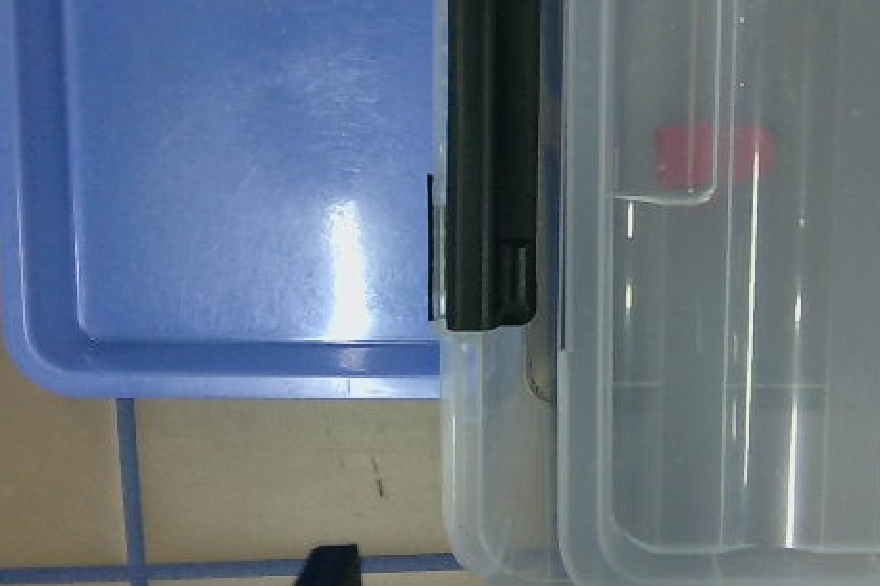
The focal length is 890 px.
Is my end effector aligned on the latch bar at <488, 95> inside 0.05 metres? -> No.
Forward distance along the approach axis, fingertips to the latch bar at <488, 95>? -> The approach-axis offset between the TCP and the latch bar at <488, 95> is 0.157 metres.
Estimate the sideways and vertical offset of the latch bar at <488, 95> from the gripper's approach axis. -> In the gripper's frame, pointing the fingers straight at the latch bar at <488, 95> calls for a shift of 0.040 metres to the left and 0.089 metres up.
